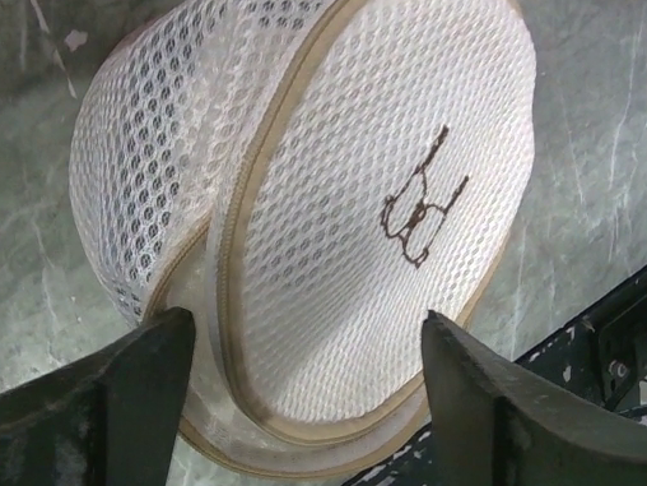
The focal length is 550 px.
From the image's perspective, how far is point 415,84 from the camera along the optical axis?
15.1 cm

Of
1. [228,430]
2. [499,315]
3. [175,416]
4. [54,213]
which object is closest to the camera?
[175,416]

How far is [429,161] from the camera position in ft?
0.566

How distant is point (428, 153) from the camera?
0.170 meters

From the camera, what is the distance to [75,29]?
0.214 metres

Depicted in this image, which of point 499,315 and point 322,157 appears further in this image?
point 499,315

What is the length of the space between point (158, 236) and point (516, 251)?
276 millimetres

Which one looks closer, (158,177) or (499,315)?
(158,177)

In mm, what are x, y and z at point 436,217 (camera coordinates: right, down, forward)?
(40, -9, 195)

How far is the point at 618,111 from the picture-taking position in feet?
1.289

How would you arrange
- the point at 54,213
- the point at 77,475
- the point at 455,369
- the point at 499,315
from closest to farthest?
1. the point at 77,475
2. the point at 455,369
3. the point at 54,213
4. the point at 499,315

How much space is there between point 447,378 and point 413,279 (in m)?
0.091

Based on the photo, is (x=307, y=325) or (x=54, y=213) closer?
(x=307, y=325)

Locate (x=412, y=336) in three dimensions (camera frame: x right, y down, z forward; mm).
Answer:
(35, 37, 218)

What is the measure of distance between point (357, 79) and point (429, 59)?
0.093ft

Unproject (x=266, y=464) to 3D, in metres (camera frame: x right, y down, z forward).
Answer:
(-0.017, 0.067, 0.166)

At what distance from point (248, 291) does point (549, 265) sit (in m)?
0.296

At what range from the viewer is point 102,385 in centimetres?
9.0

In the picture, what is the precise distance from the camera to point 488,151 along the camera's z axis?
199 mm

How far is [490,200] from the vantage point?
0.219 m

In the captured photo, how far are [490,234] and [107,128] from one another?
0.505 feet

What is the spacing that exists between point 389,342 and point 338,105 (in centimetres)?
10.4

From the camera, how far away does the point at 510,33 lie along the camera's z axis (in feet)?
0.580
